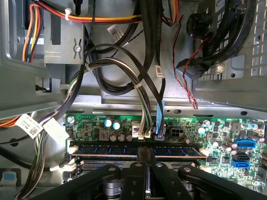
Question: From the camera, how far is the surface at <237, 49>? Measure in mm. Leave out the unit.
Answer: 112

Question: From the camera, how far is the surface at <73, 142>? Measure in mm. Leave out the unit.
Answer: 188

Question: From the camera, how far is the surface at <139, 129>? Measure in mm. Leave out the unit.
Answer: 163

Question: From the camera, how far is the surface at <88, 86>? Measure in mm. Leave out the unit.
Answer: 198

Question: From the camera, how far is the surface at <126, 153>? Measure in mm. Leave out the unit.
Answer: 171

